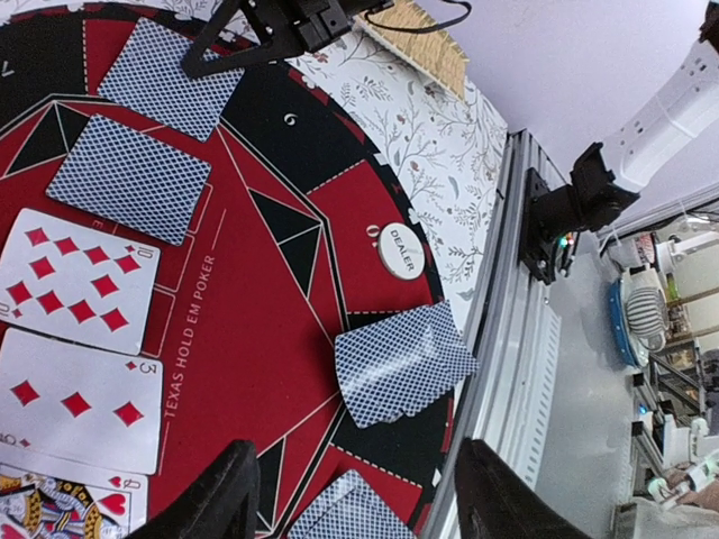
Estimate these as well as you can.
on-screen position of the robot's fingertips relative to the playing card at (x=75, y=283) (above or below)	below
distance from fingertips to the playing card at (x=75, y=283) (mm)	158
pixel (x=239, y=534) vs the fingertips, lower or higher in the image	lower
